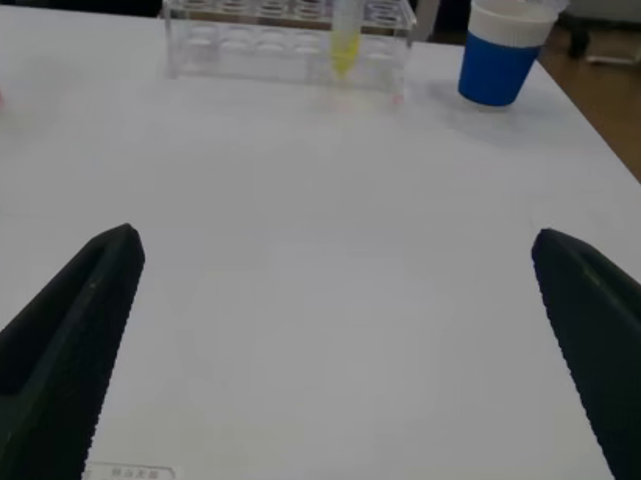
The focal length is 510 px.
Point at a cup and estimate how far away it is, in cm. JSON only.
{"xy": [510, 25], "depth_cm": 44.1}
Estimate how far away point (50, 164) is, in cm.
38.8
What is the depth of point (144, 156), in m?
0.404
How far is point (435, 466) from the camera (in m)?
0.228
